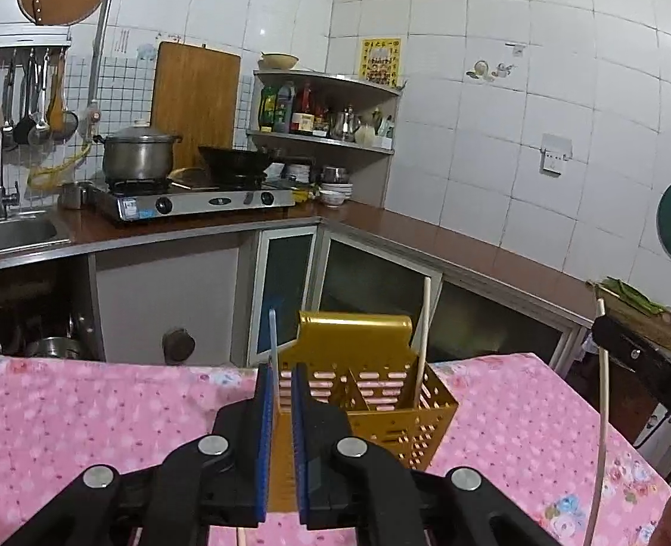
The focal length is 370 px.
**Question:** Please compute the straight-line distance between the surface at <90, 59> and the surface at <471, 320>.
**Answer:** about 1.70 m

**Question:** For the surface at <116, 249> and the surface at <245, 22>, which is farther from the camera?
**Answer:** the surface at <245, 22>

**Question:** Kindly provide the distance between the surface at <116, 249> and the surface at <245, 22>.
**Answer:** about 1.32 m

